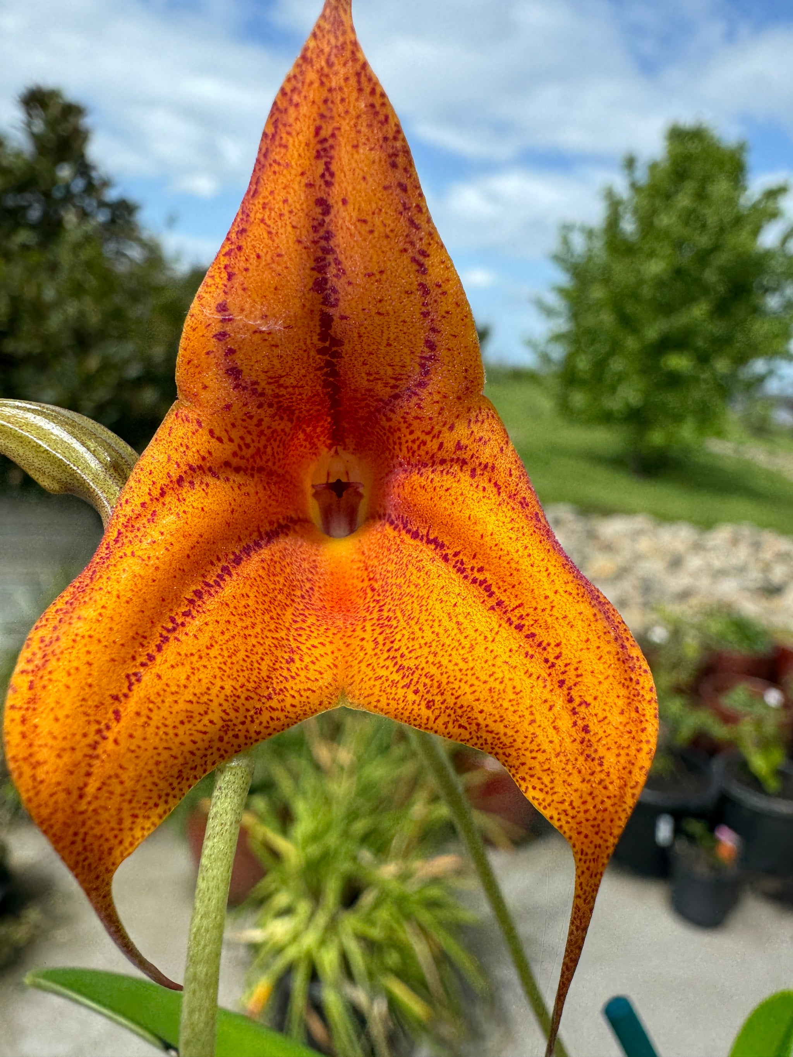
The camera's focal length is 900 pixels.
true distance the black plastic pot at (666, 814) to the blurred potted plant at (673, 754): 11.6 centimeters.
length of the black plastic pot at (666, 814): 15.3 centimeters.
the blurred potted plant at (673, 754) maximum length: 31.3 centimeters.
